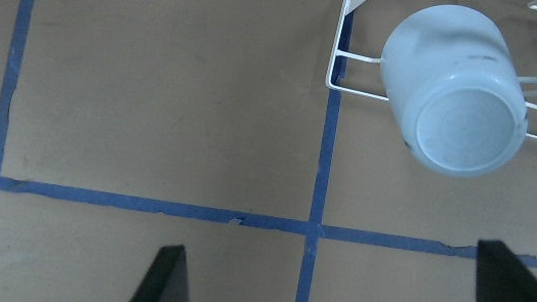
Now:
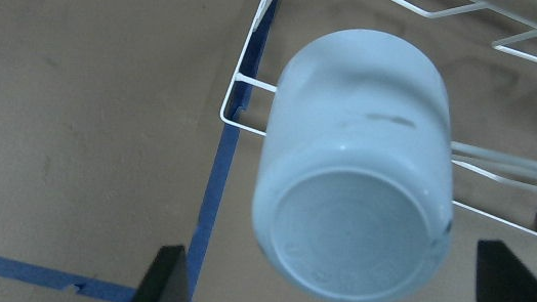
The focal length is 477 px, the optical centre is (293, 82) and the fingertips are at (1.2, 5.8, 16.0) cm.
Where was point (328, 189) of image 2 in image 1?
[451, 102]
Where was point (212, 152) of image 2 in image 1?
[323, 111]
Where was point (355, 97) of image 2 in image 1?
[456, 47]
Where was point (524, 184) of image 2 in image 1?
out of view
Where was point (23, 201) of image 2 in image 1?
[192, 160]
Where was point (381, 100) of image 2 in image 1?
[473, 48]
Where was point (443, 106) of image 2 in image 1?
[507, 50]
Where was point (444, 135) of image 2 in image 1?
[512, 66]
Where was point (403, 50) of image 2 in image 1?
[477, 17]
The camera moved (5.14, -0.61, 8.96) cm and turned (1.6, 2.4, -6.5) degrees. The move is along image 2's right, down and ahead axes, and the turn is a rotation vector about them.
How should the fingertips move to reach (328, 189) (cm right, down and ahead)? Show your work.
Match in image 1: (451, 102)
Lens distortion: small
With the camera's turn undone = (451, 102) rotated by (-1.6, -2.4, 6.5) degrees = (425, 131)
Shift in x = 425 − 328 = 97 px
Pixels from centre = 425 − 293 = 132 px
Depth = (focal length × move right − pixels from centre × move ahead) / shift = (477 × 5.14 − 132 × 8.96) / 97 = (2451.78 − 1182.72) / 97 = 1269.06 / 97 = 13.1 cm
Right of the camera = (x − centre x) × depth / focal length = (328 − 293) × 13.1 / 477 = 1.0 cm
Down from the camera = (y − centre y) × depth / focal length = (189 − 82) × 13.1 / 477 = 2.9 cm
From the fingertips = (right, down, depth) − fingertips = (1.0, 2.9, 13.1) − (1.2, 5.8, 16.0) = (-0.2, -2.9, -2.9) cm
Between the fingers? no
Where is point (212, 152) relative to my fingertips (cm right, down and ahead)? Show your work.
Match in image 1: (323, 111)
Lens distortion: small
With the camera's turn undone = (323, 111) rotated by (-1.6, -2.4, 6.5) degrees = (299, 126)
Shift in x = 299 − 212 = 87 px
Pixels from centre = 299 − 293 = 6 px
Depth = (focal length × move right − pixels from centre × move ahead) / shift = (477 × 5.14 − 6 × 8.96) / 87 = (2451.78 − 53.76) / 87 = 2398.02 / 87 = 27.6 cm
Right of the camera = (x − centre x) × depth / focal length = (212 − 293) × 27.6 / 477 = -4.7 cm
Down from the camera = (y − centre y) × depth / focal length = (152 − 82) × 27.6 / 477 = 4.1 cm
From the fingertips = (right, down, depth) − fingertips = (-4.7, 4.1, 27.6) − (1.2, 5.8, 16.0) = (-5.9, -1.7, 11.6) cm
Between the fingers? no
